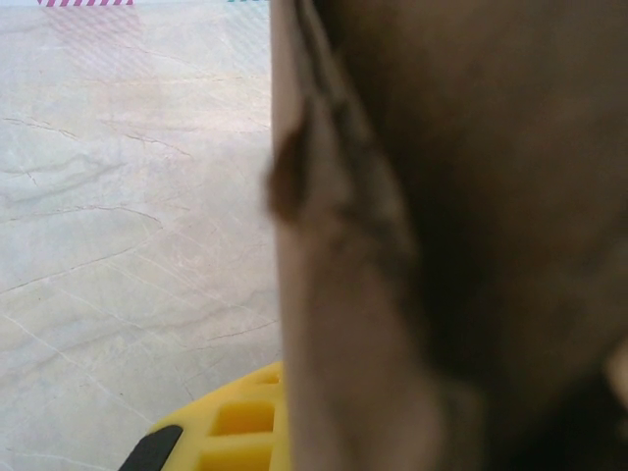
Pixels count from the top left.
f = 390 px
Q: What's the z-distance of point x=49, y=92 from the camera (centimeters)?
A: Maybe 28.6 cm.
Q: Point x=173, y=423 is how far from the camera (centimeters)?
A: I'd say 6.2 cm.
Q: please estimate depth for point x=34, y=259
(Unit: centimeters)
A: It's roughly 19.7 cm from the lens.
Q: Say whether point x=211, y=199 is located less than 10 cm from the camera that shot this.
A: no
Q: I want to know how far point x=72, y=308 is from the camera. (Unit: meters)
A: It's about 0.180 m away.
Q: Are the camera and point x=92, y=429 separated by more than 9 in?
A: no
